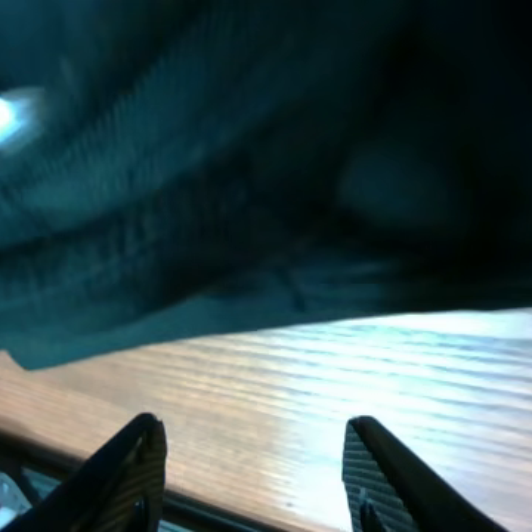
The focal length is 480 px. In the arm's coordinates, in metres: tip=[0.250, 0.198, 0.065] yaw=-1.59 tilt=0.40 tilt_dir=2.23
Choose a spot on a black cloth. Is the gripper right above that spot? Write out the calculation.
Black cloth: at (308, 161)
Spot straight below the gripper: (328, 235)
Error right in the picture ≈ -0.008 m
Error up in the picture ≈ 0.023 m
Picture right, in the arm's axes = (cos(yaw), sin(yaw)) = (cos(-1.59), sin(-1.59)) = (-0.019, -1.000)
Picture up, in the arm's axes = (-sin(yaw), cos(yaw)) = (1.000, -0.019)
Move = error right · picture right + error up · picture up = -0.008 · (-0.019, -1.000) + 0.023 · (1.000, -0.019) = (0.023, 0.008) m
Goal = tip + move = (0.250, 0.198) + (0.023, 0.008) = (0.273, 0.206) m
Distance to move = √(0.023² + 0.008²) = 0.024 m
Lined up (within 0.02 m)? 0.024 ≥ 0.02, so no
